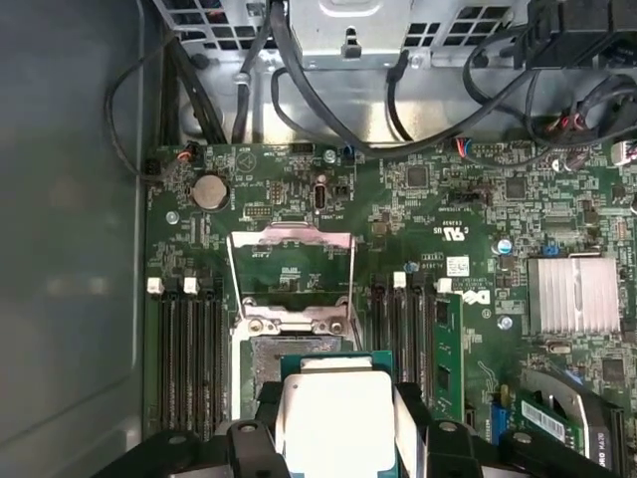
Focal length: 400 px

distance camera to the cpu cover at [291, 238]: 0.230 metres
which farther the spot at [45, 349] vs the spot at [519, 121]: the spot at [519, 121]
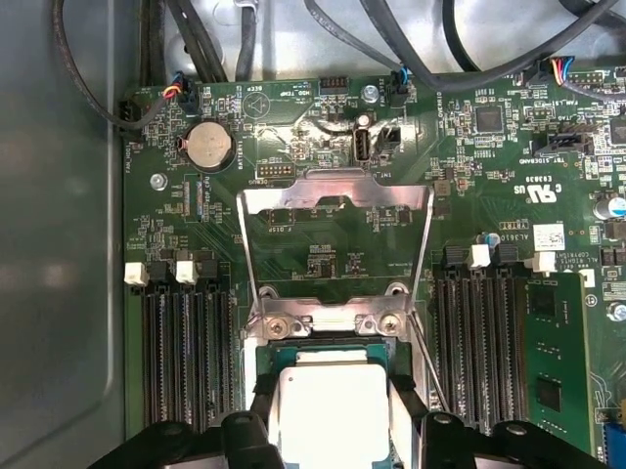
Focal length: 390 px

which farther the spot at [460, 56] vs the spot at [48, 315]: the spot at [460, 56]
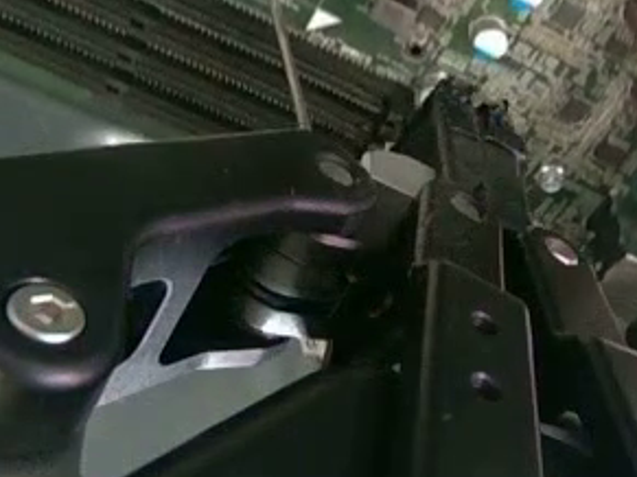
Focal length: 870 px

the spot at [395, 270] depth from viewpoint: 0.110 metres
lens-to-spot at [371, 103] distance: 0.214 metres
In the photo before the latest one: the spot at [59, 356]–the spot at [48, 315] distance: 0.015 metres
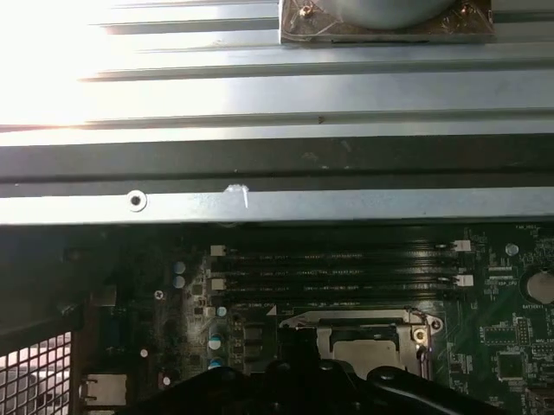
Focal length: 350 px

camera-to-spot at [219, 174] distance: 0.077 metres
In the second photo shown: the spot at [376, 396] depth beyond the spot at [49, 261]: 0.026 metres
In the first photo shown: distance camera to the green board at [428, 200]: 0.233 metres
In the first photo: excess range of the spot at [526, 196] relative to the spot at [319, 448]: 0.079 metres
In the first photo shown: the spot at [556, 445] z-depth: 0.103 metres
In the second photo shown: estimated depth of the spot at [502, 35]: 0.186 metres
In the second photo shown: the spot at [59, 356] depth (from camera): 0.130 metres
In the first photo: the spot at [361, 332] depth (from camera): 0.228 metres
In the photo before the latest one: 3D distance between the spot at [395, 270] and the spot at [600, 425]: 0.033 metres
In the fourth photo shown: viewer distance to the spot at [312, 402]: 0.099 metres
